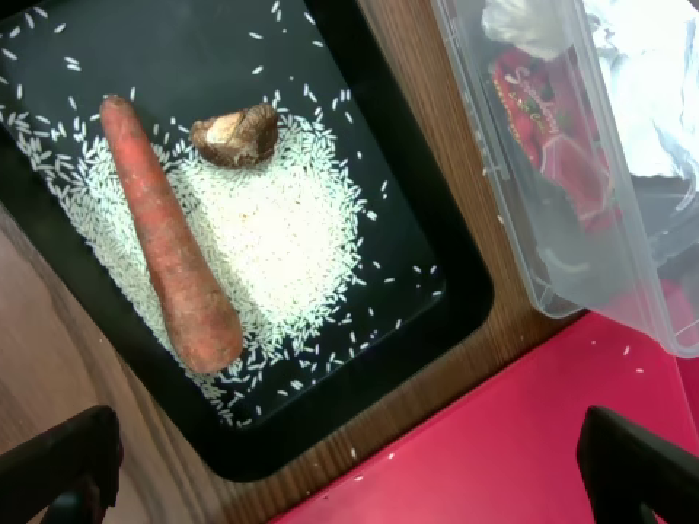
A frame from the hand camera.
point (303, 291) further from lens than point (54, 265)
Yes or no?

Yes

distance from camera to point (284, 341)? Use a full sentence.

The camera is separated from point (284, 341) by 28.3 centimetres.

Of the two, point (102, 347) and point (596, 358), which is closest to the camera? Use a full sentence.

Comparing point (102, 347) with point (596, 358), the nearer to the camera is point (102, 347).

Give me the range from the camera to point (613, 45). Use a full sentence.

The distance from the camera to point (613, 45) comes out to 29.1 centimetres.

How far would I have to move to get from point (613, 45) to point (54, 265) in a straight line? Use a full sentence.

The vector from point (613, 45) to point (54, 265) has a length of 33.8 centimetres.

